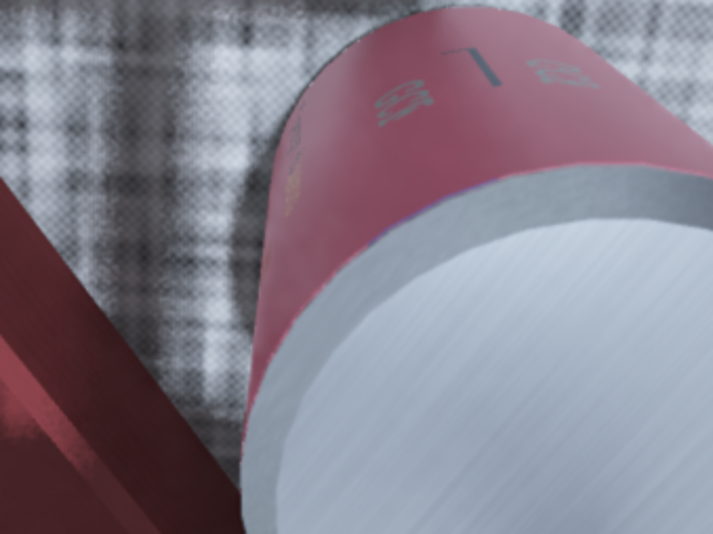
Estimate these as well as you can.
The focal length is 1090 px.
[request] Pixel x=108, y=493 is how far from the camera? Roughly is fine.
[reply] Roughly 192mm from the viewpoint.
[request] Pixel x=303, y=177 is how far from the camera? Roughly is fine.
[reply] Roughly 154mm from the viewpoint.
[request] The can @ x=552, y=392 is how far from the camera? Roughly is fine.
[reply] Roughly 111mm from the viewpoint.
